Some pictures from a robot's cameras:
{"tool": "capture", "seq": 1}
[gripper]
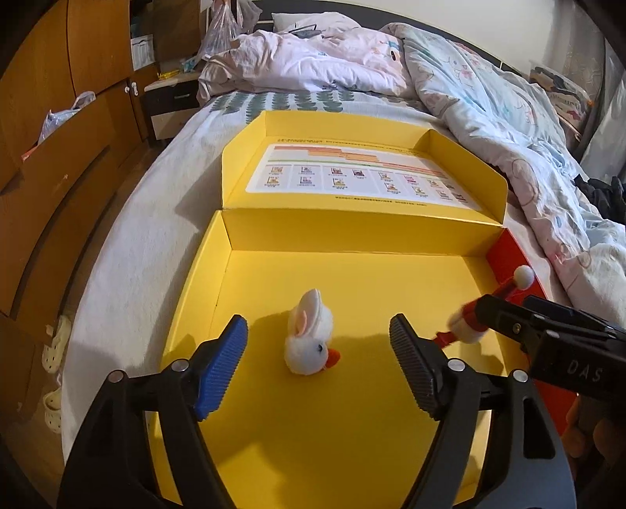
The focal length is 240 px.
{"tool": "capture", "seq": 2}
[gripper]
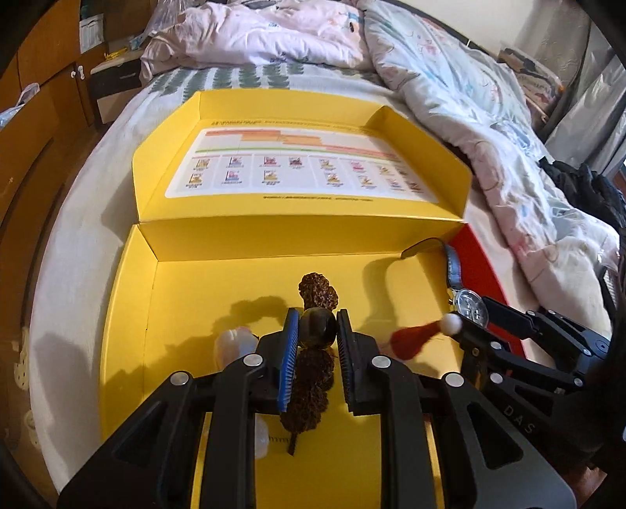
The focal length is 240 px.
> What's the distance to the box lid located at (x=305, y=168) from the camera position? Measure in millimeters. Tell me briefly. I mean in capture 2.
Estimated at 236 millimeters.
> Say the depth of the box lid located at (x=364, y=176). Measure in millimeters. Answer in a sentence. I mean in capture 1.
The box lid located at (x=364, y=176) sits about 276 millimeters away.
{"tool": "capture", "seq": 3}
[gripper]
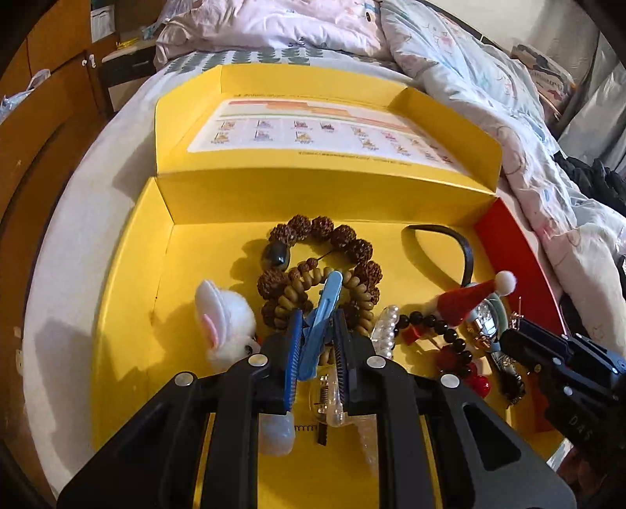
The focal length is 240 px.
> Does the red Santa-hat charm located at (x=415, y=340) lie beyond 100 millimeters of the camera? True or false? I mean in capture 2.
True.
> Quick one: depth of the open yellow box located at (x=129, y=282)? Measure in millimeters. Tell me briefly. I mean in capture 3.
Somewhere near 114 millimeters.
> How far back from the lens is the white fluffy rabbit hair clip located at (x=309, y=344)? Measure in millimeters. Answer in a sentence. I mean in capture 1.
The white fluffy rabbit hair clip located at (x=309, y=344) sits about 140 millimeters away.
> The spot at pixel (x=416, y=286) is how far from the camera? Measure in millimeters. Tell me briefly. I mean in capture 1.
About 226 millimeters.
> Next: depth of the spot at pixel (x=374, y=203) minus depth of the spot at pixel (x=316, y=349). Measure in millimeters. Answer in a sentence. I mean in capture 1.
It's 89 millimeters deeper.
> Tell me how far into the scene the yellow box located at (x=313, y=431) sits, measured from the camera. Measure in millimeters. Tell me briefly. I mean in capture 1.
137 millimeters or so.
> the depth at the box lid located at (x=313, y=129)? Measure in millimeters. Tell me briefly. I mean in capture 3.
Roughly 211 millimeters from the viewpoint.
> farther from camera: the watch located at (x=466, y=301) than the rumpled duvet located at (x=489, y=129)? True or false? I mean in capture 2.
False.
